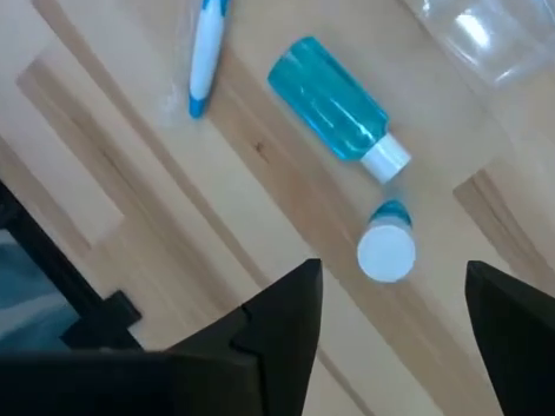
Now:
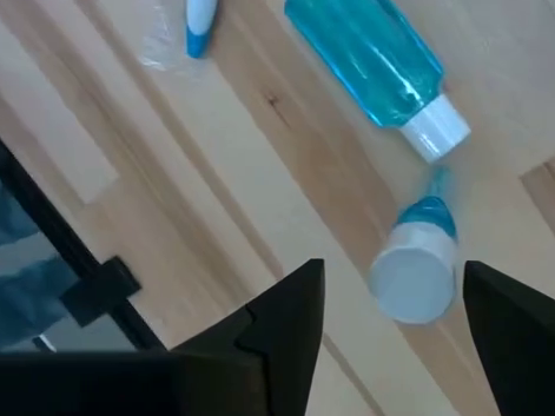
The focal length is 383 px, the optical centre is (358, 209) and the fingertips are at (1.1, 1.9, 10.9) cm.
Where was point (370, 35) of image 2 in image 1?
[333, 95]
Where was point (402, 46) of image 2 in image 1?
[358, 103]
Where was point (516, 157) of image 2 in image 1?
[448, 176]
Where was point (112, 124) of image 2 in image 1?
[122, 176]
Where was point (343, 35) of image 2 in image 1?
[314, 97]
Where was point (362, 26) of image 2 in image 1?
[327, 89]
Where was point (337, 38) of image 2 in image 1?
[309, 99]
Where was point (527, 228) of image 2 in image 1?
[462, 229]
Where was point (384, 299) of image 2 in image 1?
[367, 267]
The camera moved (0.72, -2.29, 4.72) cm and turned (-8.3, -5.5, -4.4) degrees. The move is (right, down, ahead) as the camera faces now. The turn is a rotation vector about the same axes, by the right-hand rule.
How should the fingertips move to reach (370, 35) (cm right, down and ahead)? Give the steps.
Match in image 1: (333, 95)
Lens distortion: small
Corrected for the turn = (333, 95) rotated by (8.3, 5.5, 4.4) degrees = (381, 31)
Shift in x = 381 - 370 = 11 px
Pixels from centre = 381 - 358 = 23 px
Depth = (focal length · move right - pixels from centre · move ahead) / shift = (383 · 0.72 - 23 · 4.72) / 11 = (275.76 - 108.56) / 11 = 167.2 / 11 = 15.2 cm
Right of the camera = (x - centre x) · depth / focal length = (370 - 358) · 15.2 / 383 = 0.5 cm
Down from the camera = (y - centre y) · depth / focal length = (35 - 209) · 15.2 / 383 = -6.9 cm
From the fingertips = (right, down, depth) - fingertips = (0.5, -6.9, 15.2) - (1.1, 1.9, 10.9) = (-0.6, -8.8, 4.3) cm
Between the fingers? no
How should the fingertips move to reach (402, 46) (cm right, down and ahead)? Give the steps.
Match in image 1: (358, 103)
Lens distortion: small
Corrected for the turn = (358, 103) rotated by (8.3, 5.5, 4.4) degrees = (407, 41)
Shift in x = 407 - 402 = 5 px, too small to triangulate
Depth by eye ≈ 15.0 cm
Right of the camera = (x - centre x) · depth / focal length = (402 - 358) · 15.0 / 383 = 1.7 cm
Down from the camera = (y - centre y) · depth / focal length = (46 - 209) · 15.0 / 383 = -6.4 cm
From the fingertips = (right, down, depth) - fingertips = (1.7, -6.4, 15.0) - (1.1, 1.9, 10.9) = (0.6, -8.3, 4.1) cm
Between the fingers? no
